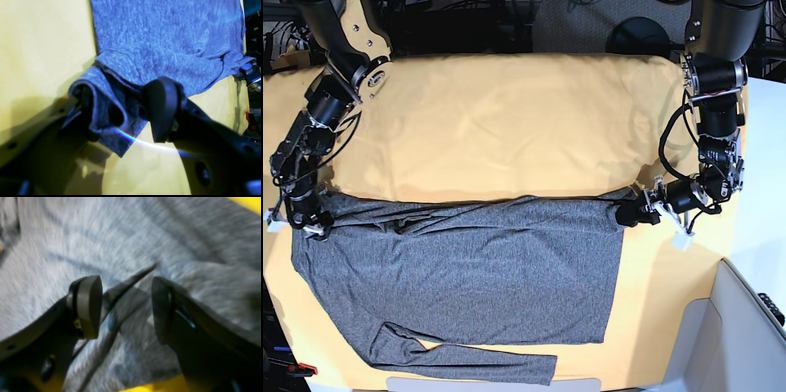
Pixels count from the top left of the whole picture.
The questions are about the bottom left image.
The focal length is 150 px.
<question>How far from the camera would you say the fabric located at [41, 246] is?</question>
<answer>It's roughly 26 cm from the lens.</answer>
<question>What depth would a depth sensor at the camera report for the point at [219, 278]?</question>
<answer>11 cm from the camera.</answer>
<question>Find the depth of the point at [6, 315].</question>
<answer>Its depth is about 31 cm.</answer>
